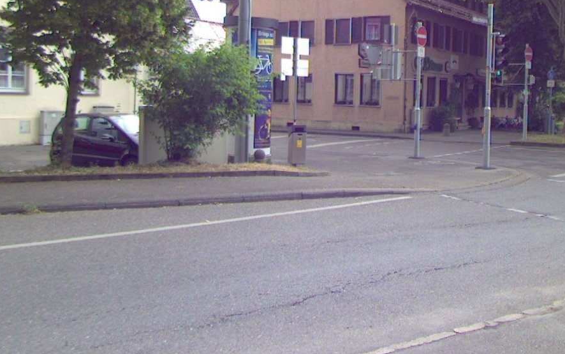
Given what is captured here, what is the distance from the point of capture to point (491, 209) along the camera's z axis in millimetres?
9119

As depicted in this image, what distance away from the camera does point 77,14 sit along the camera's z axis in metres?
11.7

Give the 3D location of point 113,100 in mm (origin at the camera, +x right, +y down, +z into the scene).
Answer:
(-6792, -3019, 25834)

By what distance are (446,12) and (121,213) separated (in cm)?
3060

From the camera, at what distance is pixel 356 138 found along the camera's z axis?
25.7 metres

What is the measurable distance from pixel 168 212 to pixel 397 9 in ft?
84.2

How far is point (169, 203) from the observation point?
903cm

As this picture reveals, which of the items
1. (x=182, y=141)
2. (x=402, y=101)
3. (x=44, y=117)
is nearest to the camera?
(x=182, y=141)

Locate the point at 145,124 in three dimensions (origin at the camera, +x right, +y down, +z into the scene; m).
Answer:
(-2.91, -1.10, 13.77)

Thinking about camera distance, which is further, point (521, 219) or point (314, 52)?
point (314, 52)

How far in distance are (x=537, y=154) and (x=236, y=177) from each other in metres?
12.4

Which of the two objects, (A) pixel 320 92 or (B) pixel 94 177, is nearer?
(B) pixel 94 177

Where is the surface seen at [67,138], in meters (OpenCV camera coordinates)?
(-3.98, -0.71, 12.13)

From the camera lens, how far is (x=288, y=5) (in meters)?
35.6

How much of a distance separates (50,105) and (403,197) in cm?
1728

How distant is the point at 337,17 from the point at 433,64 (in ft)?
19.6

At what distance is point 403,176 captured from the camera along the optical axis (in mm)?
12369

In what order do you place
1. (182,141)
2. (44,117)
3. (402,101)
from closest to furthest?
(182,141)
(44,117)
(402,101)

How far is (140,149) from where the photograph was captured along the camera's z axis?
13810 millimetres

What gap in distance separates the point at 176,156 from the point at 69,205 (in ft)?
12.4

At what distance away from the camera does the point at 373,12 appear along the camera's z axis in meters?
32.4

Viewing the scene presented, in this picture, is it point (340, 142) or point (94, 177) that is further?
point (340, 142)

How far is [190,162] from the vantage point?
11854mm
